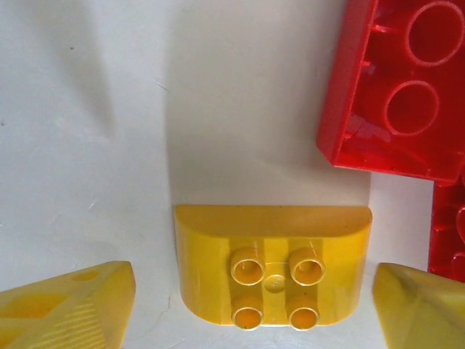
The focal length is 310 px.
To list the yellow round-cornered four-stud brick at (272,246) ahead of the upturned red brick at (410,80) when naming things across the image from one edge to the other, which edge, right or left, do you begin at?
left
Suppose the gripper picks items starting from the bottom of the frame and working up. Which of the upturned red brick at (410,80) or the yellow round-cornered four-stud brick at (272,246) does it pick first?
the yellow round-cornered four-stud brick
If the photo is flipped horizontally, on which side of the upturned red brick at (410,80) would the yellow round-cornered four-stud brick at (272,246) appear: right or left?
right
If a loop walks image rows from top to bottom, which of the upturned red brick at (410,80) or the yellow round-cornered four-stud brick at (272,246) does it hit last?
the yellow round-cornered four-stud brick
